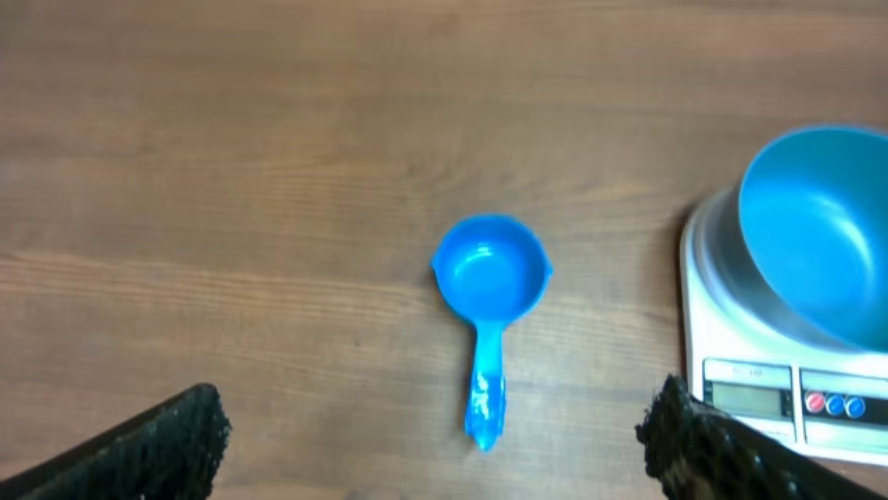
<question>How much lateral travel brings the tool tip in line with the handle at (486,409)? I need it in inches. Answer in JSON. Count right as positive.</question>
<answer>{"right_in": 1.1}</answer>
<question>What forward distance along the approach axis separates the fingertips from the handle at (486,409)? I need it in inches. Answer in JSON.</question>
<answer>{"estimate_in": 6.3}</answer>
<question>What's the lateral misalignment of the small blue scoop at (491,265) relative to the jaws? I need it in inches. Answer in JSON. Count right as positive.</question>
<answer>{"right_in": 1.6}</answer>
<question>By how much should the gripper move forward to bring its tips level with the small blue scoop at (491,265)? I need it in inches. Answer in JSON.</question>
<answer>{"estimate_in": 10.9}</answer>
